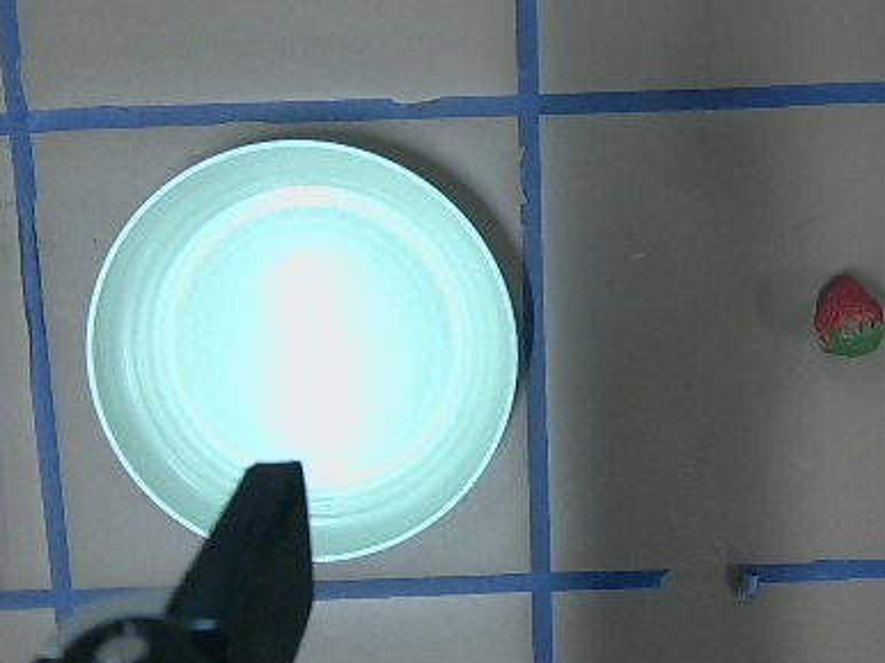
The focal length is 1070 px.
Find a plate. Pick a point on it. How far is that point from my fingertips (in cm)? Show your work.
Where the fingertips would meet: pixel (627, 494), depth ≈ 15.9 cm
Plate: pixel (299, 306), depth ≈ 50.3 cm
Forward = object depth − fingertip depth = 50.3 − 15.9 = 34.4 cm
Right of the fingertips ≈ -13.0 cm
Down from the fingertips ≈ -0.5 cm
Total distance = √(forward² + right² + down²) = √(34.4² + (-13.0)² + (-0.5)²) = 36.8 cm
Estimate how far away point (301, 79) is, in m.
0.494
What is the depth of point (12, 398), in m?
0.514
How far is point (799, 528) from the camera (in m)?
0.531
